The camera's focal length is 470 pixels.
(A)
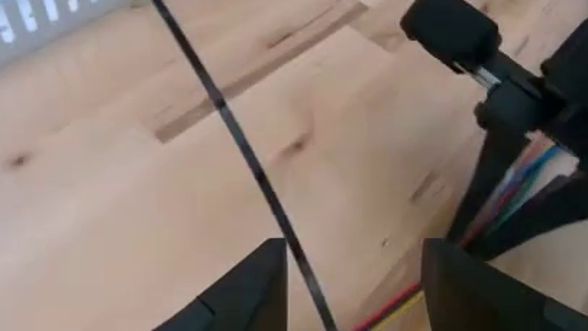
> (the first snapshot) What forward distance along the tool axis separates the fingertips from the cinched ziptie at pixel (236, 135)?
Roughly 6.4 inches.
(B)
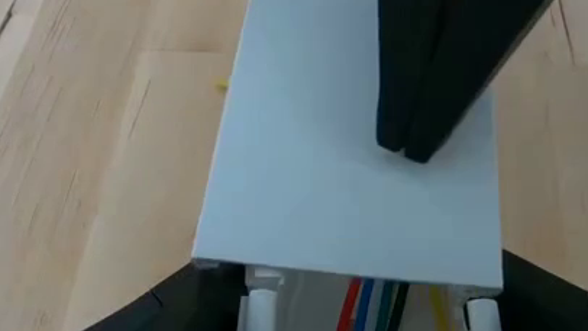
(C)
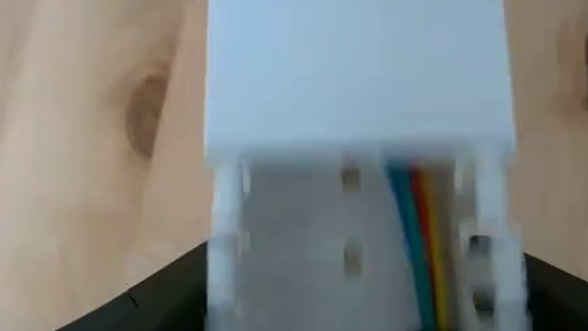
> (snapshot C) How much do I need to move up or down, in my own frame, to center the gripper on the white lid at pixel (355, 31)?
It's 2.0 inches up.
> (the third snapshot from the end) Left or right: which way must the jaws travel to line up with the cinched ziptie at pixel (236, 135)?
Left, judging by the image.
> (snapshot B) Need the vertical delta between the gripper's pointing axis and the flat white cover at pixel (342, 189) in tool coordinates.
Jog 1.0 inches up.
